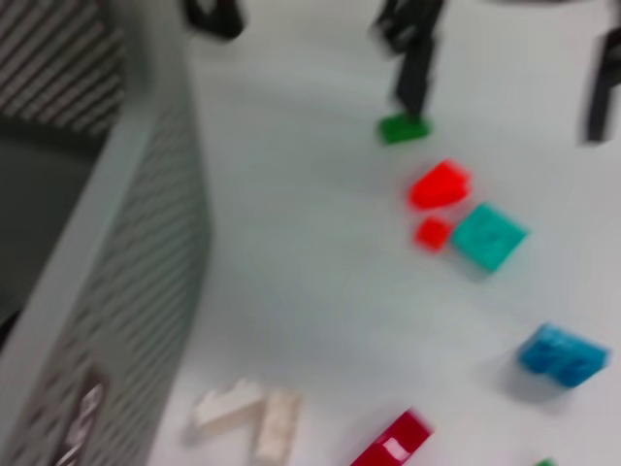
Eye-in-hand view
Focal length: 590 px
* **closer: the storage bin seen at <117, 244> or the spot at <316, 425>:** the storage bin seen at <117, 244>
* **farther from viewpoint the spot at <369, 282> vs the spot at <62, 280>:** the spot at <369, 282>
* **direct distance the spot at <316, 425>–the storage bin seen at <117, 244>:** 5.7 inches
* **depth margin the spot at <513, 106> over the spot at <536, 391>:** 4.3 inches
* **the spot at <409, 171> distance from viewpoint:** 14.5 inches
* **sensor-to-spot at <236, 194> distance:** 13.9 inches
